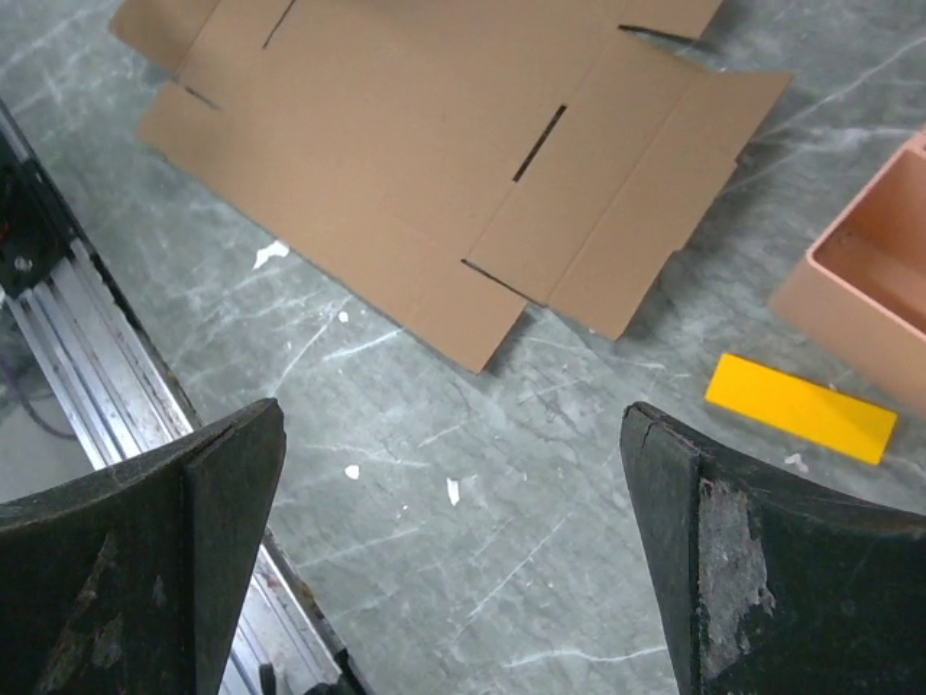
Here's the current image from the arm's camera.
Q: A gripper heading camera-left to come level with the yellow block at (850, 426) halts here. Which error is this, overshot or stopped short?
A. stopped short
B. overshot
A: B
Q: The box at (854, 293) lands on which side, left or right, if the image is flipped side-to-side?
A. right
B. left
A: B
